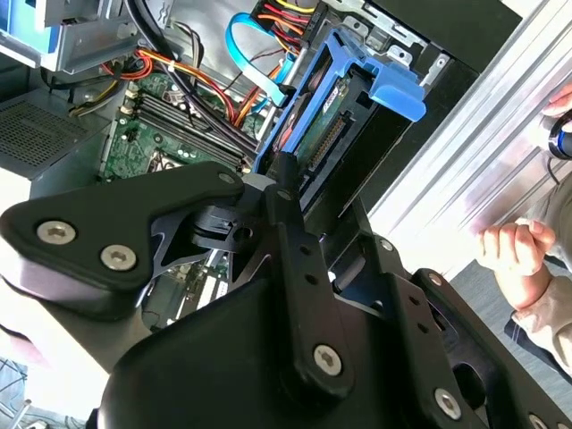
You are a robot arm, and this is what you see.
> What's the front-to-back distance from the point at (46, 279) to the point at (550, 111), relative to the camera?
[1] 41.4 in [2] 23.2 in [3] 13.0 in
[3] 13.0 in
> Work out whether the point at (214, 272) or the point at (479, 339) is the more distant one.
[1] the point at (479, 339) [2] the point at (214, 272)
[2] the point at (214, 272)
> distance from camera to the point at (474, 164)?
[1] 8.9 in [2] 17.3 in
[2] 17.3 in
> I want to know how far the point at (142, 17) is from the camera.
[1] 17.4 in [2] 10.7 in
[2] 10.7 in
> please estimate depth for the point at (104, 17)
[1] 10.9 in [2] 23.9 in [3] 52.5 in
[1] 10.9 in
